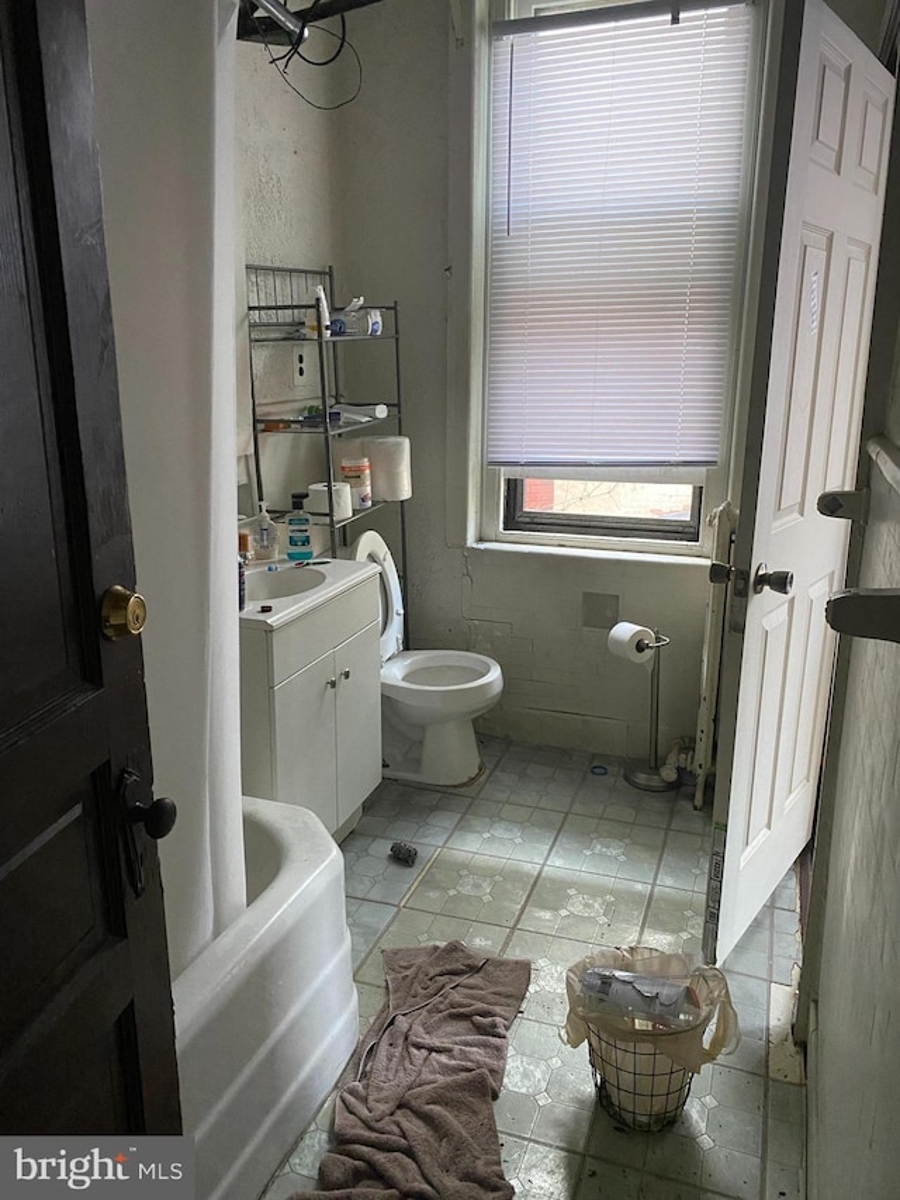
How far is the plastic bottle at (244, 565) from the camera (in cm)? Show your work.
Edges: (242, 529), (242, 611)
Actual size ≈ 22.9 cm
Apparent size = 611 - 529 = 82 px
Focal length ≈ 920 px
Distance = focal length * actual size / apparent size = 920 * 22.9 / 82 = 256.9 cm
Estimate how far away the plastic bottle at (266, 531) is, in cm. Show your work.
Edges: (262, 501), (267, 560)
Actual size ≈ 17.7 cm
Apparent size = sqrt((267 - 262)^2 + (560 - 501)^2) = 59 px
Distance = focal length * actual size / apparent size = 920 * 17.7 / 59 = 276.0 cm
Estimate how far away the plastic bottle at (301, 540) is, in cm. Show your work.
Edges: (299, 511), (299, 562)
Actual size ≈ 15.4 cm
Apparent size = 562 - 511 = 51 px
Distance = focal length * actual size / apparent size = 920 * 15.4 / 51 = 277.8 cm
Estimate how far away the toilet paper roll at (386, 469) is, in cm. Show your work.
Edges: (389, 435), (389, 502)
Actual size ≈ 22.8 cm
Apparent size = 502 - 435 = 67 px
Distance = focal length * actual size / apparent size = 920 * 22.8 / 67 = 313.1 cm
